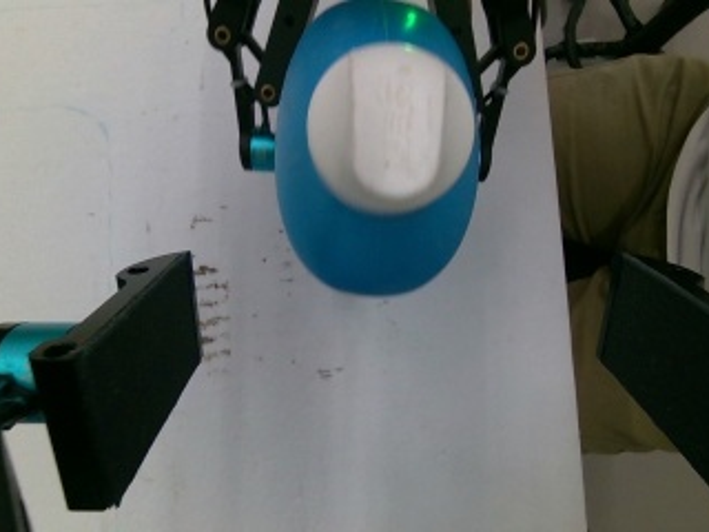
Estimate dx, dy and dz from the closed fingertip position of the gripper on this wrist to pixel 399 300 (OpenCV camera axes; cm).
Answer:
(2.0, 1.5, 20.1)

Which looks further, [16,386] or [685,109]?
[685,109]

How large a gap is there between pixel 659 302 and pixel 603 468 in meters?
1.010

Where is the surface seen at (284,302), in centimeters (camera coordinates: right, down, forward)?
(-4.5, 2.4, 31.4)

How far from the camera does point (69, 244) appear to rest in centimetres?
31.5

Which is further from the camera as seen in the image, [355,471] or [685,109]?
[685,109]

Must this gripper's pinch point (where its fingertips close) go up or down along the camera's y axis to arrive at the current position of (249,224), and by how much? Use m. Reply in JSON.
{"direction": "up", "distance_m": 0.035}

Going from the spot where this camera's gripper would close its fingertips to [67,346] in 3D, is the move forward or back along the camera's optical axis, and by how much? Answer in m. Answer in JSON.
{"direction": "back", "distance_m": 0.043}

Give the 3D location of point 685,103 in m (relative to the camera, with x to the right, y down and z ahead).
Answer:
(0.308, -0.152, 0.442)

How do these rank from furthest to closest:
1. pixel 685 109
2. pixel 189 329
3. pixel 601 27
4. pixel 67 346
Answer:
pixel 601 27
pixel 685 109
pixel 189 329
pixel 67 346

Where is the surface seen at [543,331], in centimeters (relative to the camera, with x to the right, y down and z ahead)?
(12.4, 4.3, 31.3)

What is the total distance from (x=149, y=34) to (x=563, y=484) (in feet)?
1.331

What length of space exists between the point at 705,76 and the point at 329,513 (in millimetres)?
497

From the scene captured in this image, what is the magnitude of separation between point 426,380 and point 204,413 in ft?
0.471

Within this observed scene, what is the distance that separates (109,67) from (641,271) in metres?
0.349

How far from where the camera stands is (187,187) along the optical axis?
0.320 m

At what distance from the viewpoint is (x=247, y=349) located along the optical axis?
12.24 inches

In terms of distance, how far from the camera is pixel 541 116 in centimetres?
32.6

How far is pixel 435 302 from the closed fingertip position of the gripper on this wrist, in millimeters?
206

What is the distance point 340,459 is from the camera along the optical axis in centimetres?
30.6

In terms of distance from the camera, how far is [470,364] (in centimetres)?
31.1

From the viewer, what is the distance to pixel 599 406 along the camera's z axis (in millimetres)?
426

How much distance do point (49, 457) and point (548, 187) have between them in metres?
0.369

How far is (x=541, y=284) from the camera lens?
0.316m

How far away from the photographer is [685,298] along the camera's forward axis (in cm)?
8.1

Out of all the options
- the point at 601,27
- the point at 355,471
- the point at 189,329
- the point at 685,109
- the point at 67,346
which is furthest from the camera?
the point at 601,27
